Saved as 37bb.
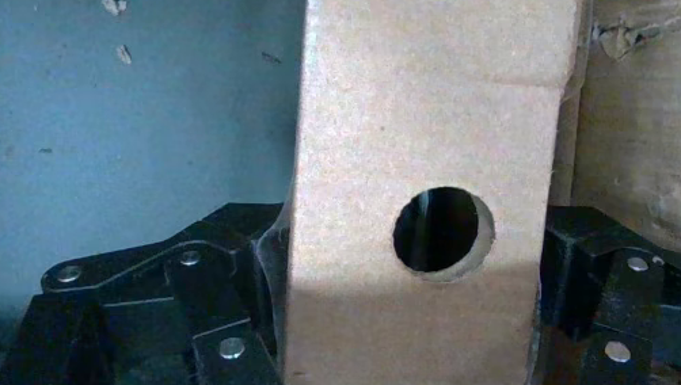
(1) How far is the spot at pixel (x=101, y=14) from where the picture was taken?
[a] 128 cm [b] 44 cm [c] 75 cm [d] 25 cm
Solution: d
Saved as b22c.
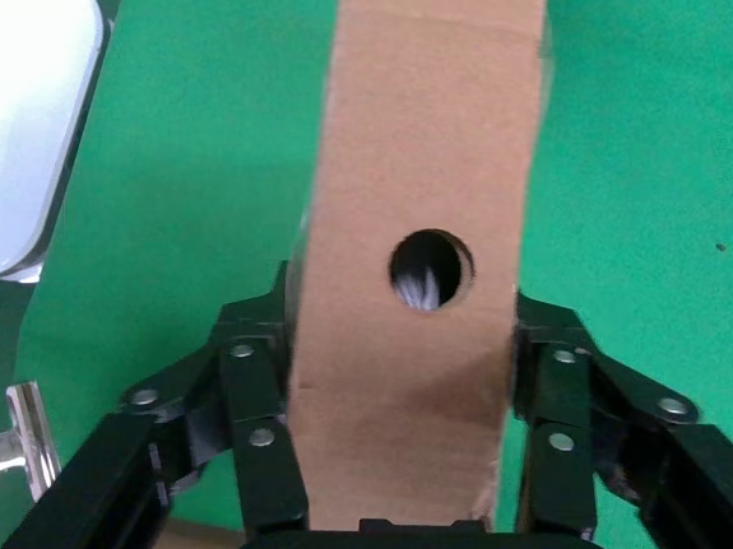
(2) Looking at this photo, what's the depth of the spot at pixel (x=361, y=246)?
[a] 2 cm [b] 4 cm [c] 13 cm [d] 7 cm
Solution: c
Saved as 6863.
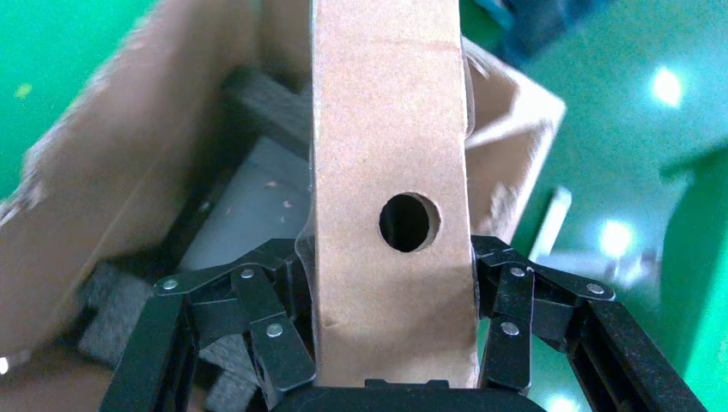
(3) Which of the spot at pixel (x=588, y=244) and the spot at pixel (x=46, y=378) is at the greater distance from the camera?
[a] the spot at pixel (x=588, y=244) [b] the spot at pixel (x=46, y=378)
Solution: a
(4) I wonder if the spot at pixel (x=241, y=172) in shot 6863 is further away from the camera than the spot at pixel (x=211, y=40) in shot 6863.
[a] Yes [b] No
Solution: a
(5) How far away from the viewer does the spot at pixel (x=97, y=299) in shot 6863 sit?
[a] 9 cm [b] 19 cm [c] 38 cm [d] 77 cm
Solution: c
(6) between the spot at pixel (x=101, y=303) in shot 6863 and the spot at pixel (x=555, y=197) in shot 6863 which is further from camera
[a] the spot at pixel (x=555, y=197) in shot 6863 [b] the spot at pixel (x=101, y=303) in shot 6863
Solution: a
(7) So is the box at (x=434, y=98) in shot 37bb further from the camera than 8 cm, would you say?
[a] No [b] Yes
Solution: b
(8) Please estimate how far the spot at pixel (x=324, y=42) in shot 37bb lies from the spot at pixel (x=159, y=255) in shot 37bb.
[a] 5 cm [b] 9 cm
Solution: a
